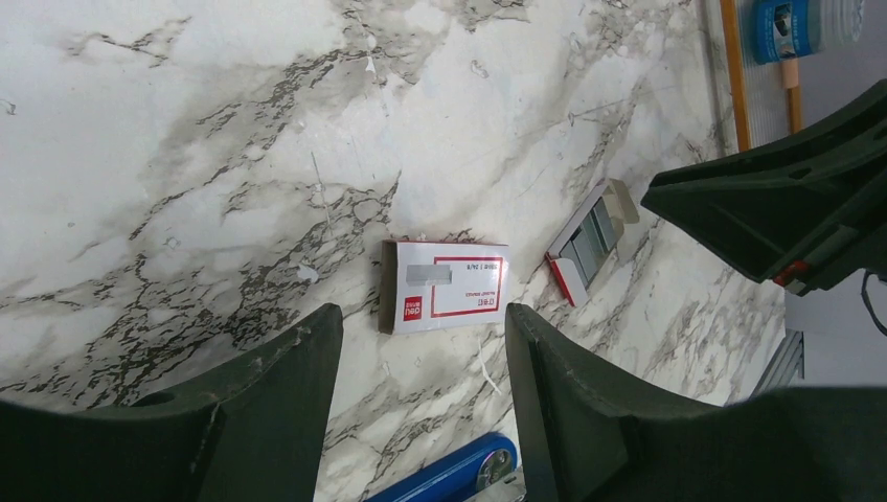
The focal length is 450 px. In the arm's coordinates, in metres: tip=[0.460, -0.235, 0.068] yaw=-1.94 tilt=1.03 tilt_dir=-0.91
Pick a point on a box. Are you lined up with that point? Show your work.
Box: pixel (445, 277)
Spot straight below the gripper: (354, 299)
Gap right in the picture ≈ 0.040 m
Gap up in the picture ≈ 0.007 m
Picture right, in the arm's axes = (cos(yaw), sin(yaw)) = (cos(-1.94), sin(-1.94)) = (-0.361, -0.933)
Picture up, in the arm's axes = (-sin(yaw), cos(yaw)) = (0.933, -0.361)
Move = gap right * picture right + gap up * picture up = 0.040 * (-0.361, -0.933) + 0.007 * (0.933, -0.361) = (-0.008, -0.040) m
Goal = tip + move = (0.460, -0.235) + (-0.008, -0.040) = (0.452, -0.275) m
Distance to move = sqrt((-0.008)^2 + (-0.040)^2) = 0.041 m
Lined up (within 0.02 m)? 0.041 >= 0.02, so no
